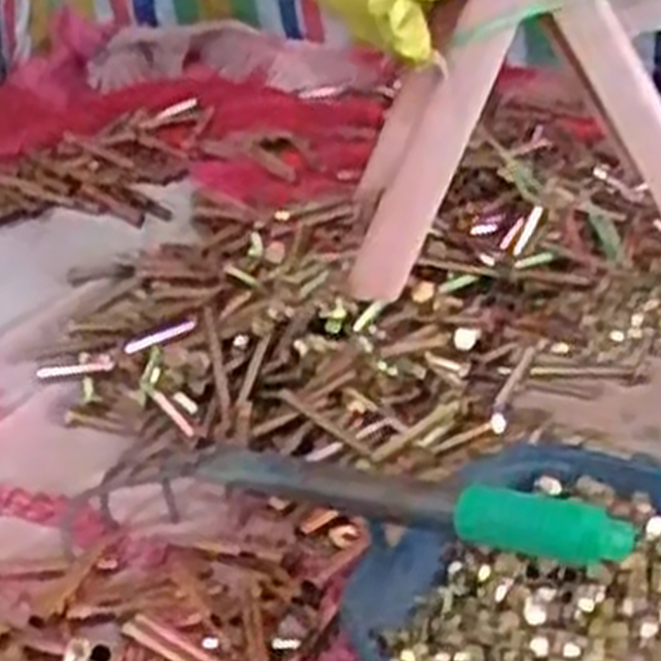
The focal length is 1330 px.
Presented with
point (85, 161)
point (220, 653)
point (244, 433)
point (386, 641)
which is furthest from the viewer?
point (85, 161)

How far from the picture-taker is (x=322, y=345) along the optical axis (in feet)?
3.043

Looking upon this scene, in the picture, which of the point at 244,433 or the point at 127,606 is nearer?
the point at 127,606

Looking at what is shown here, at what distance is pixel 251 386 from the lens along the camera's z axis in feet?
3.032

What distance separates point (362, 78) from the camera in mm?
1557

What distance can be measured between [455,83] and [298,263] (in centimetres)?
19.7

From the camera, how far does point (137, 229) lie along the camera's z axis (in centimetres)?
127.2

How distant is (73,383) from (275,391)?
0.166m

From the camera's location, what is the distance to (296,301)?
94.9 cm

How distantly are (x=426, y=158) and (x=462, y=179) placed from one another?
11.9 cm

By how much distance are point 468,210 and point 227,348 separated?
1.058 feet

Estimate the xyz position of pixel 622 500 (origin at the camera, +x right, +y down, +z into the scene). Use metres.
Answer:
(0.158, 0.092, 0.710)

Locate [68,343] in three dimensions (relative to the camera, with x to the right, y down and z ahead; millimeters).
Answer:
(-198, 11, 1041)

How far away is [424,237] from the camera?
3.664ft

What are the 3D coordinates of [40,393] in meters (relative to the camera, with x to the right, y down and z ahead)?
(-0.204, 0.045, 0.968)

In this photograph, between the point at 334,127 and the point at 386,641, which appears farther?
the point at 334,127

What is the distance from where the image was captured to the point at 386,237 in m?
1.134

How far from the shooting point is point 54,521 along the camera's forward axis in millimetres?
836

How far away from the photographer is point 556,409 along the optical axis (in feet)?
3.153

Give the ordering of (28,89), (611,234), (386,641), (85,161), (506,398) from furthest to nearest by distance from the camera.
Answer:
(28,89)
(85,161)
(611,234)
(506,398)
(386,641)

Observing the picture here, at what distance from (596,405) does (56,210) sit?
0.577 metres

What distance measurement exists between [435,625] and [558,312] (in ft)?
1.489

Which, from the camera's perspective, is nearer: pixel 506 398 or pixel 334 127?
pixel 506 398
